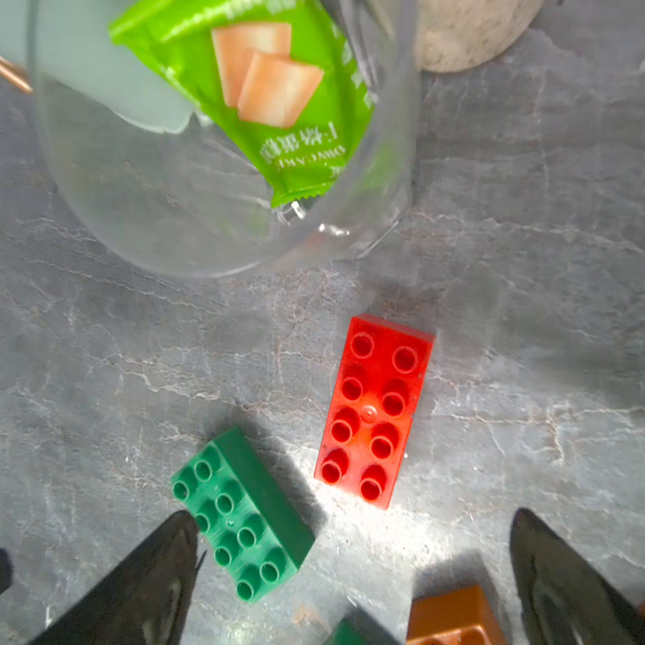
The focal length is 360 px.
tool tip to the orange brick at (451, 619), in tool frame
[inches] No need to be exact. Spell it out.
right: one inch, then down: three inches, then forward: one inch
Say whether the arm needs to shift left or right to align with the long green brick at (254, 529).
left
